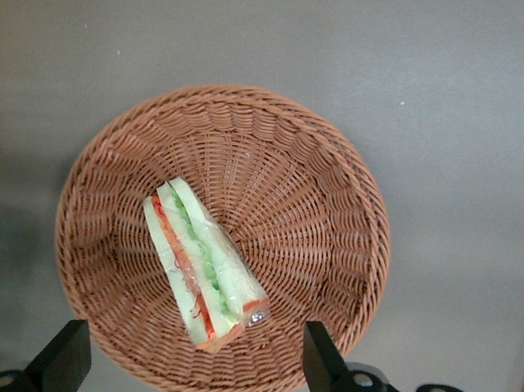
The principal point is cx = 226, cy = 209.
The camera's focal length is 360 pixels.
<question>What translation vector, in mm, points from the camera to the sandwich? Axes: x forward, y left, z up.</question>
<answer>(260, 4, -63)</answer>
